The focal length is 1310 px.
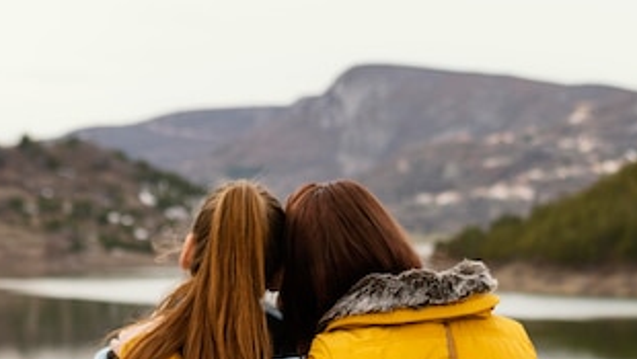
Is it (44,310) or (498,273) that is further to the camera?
(498,273)

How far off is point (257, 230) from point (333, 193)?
0.20 m

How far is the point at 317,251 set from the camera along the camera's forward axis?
9.90ft

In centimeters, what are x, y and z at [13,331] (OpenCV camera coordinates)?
(-886, 442, 3800)

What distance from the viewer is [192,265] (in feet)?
10.1

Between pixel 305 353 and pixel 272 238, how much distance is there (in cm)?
32

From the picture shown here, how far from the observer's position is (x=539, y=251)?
193 ft

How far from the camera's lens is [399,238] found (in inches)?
118

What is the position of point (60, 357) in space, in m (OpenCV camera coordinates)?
(-5.87, 4.07, 29.78)

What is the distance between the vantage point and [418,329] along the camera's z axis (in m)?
2.91

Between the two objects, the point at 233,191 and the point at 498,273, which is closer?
the point at 233,191

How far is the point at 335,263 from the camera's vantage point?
301cm

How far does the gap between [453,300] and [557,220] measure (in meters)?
58.5

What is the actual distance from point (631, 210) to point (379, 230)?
5489 centimetres

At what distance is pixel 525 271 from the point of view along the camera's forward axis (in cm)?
5907

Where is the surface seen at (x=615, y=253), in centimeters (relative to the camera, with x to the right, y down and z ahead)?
(1235, 308, 5439)

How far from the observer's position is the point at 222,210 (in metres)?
2.93

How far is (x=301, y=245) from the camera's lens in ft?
9.97

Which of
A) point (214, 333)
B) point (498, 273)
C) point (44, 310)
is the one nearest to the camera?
point (214, 333)

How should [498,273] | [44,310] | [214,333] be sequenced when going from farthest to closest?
[498,273], [44,310], [214,333]

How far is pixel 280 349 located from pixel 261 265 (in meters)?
0.30

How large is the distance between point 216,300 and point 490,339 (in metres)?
0.62
